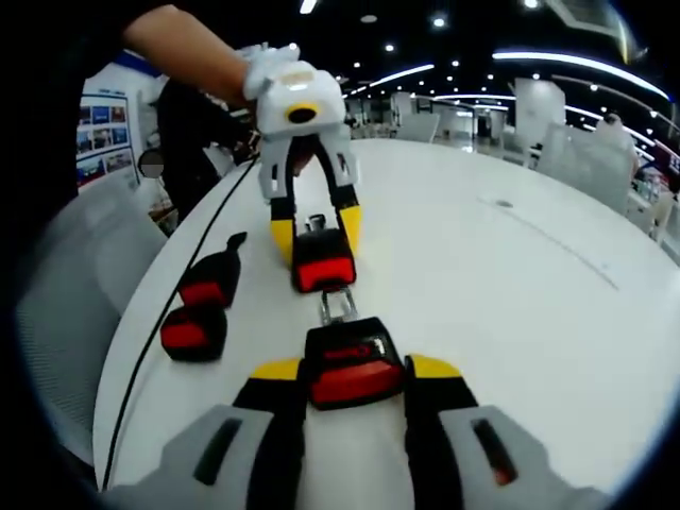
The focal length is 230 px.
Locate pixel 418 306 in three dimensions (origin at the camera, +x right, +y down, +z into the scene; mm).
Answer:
(55, 35, 164)

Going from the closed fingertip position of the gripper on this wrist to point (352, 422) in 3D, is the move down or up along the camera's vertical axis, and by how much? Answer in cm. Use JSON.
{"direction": "down", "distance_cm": 2.5}

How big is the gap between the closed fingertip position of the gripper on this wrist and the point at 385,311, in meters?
0.051

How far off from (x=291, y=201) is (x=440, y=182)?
366 millimetres

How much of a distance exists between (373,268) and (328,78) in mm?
176

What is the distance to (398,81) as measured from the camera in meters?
4.464

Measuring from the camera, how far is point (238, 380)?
0.393ft

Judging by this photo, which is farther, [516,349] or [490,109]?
[490,109]

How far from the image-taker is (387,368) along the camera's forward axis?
9.9cm

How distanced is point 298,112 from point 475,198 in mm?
345

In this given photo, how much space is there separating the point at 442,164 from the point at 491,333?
2.050 ft

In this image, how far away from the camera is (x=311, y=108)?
14.5 centimetres

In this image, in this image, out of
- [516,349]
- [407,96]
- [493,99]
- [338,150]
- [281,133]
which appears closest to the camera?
[516,349]

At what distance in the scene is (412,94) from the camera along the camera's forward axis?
4688mm

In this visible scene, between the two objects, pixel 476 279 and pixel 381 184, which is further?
pixel 381 184

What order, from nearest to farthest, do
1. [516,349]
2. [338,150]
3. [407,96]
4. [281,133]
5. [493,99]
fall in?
[516,349] < [281,133] < [338,150] < [493,99] < [407,96]

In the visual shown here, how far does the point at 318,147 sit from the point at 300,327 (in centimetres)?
16.4

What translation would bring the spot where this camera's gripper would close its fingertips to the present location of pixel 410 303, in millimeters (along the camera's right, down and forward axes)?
(46, -29, 42)

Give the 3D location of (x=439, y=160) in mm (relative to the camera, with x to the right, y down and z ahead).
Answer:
(305, -329, 644)

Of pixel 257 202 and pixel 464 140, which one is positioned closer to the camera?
pixel 257 202

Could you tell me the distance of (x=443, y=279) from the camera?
0.186m

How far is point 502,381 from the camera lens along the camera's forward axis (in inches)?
3.91

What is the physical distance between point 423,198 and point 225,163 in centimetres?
117.3

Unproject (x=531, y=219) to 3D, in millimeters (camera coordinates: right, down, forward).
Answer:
(308, -69, 275)

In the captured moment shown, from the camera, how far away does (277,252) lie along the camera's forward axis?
0.823 feet

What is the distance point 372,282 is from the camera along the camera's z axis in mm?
193

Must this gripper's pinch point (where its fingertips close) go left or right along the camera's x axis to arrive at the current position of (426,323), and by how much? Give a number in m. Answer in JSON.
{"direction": "right", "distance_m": 0.053}
